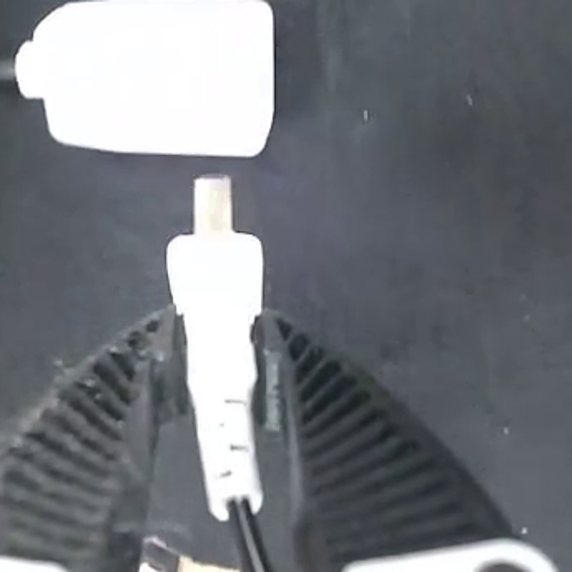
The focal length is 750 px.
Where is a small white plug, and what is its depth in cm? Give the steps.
Pixel: (215, 265)
Opposite edges: (206, 176), (238, 497)
Size in the image = √((238 − 206)² + (497 − 176)²) = 323 px
Physical size ≈ 5.5 cm
Distance = focal length × physical size / size in the image = 750 × 5.5 / 323 = 12.8 cm
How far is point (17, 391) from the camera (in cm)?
22.6
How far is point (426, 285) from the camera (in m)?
0.197
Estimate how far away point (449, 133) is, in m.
0.175
